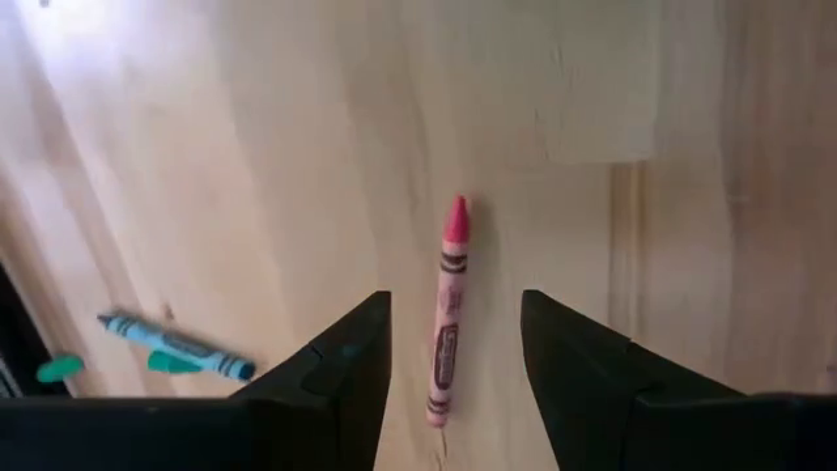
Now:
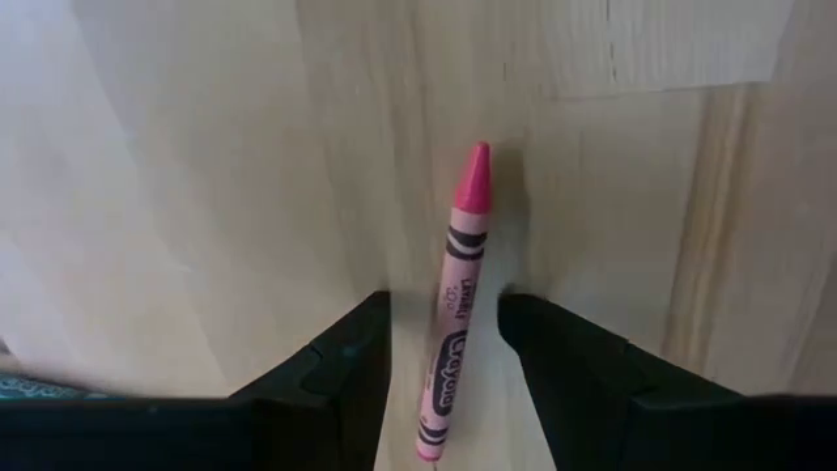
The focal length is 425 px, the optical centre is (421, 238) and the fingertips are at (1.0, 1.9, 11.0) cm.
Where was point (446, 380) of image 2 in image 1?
[443, 361]
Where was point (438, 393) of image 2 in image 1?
[438, 371]
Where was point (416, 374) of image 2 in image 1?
[425, 351]
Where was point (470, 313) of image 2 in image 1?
[458, 311]
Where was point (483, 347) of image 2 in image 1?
[474, 334]
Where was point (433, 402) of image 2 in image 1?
[435, 378]
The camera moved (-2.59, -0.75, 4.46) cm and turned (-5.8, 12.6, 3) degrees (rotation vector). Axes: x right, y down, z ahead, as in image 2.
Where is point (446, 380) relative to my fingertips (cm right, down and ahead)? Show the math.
In image 1: (443, 361)
Lens distortion: small
With the camera's turn undone = (443, 361) rotated by (5.8, -12.6, -3) degrees = (355, 318)
Disparity in x = 355 - 446 = -91 px
Pixels from centre = 355 - 421 = -66 px
Depth = (focal length * move right - pixels from centre * move ahead) / disparity = (425 * (-2.59) - (-66) * 4.46) / (-91) = (-1100.75 - (-294.36)) / (-91) = -806.39 / (-91) = 8.9 cm
Right of the camera = (x - centre x) * depth / focal length = (446 - 421) * 8.9 / 425 = 0.5 cm
Down from the camera = (y - centre y) * depth / focal length = (380 - 238) * 8.9 / 425 = 3.0 cm
Offset = (right, down, depth) - fingertips = (0.5, 3.0, 8.9) - (1.0, 1.9, 11.0) = (-0.5, 1.1, -2.1) cm
Between the fingers? yes
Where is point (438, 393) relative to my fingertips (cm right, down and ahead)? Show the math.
In image 1: (438, 371)
Lens distortion: small
With the camera's turn undone = (438, 371) rotated by (5.8, -12.6, -3) degrees = (350, 328)
Disparity in x = 350 - 438 = -88 px
Pixels from centre = 350 - 421 = -71 px
Depth = (focal length * move right - pixels from centre * move ahead) / disparity = (425 * (-2.59) - (-71) * 4.46) / (-88) = (-1100.75 - (-316.66)) / (-88) = -784.09 / (-88) = 8.9 cm
Right of the camera = (x - centre x) * depth / focal length = (438 - 421) * 8.9 / 425 = 0.4 cm
Down from the camera = (y - centre y) * depth / focal length = (393 - 238) * 8.9 / 425 = 3.2 cm
Offset = (right, down, depth) - fingertips = (0.4, 3.2, 8.9) - (1.0, 1.9, 11.0) = (-0.6, 1.3, -2.1) cm
Between the fingers? yes
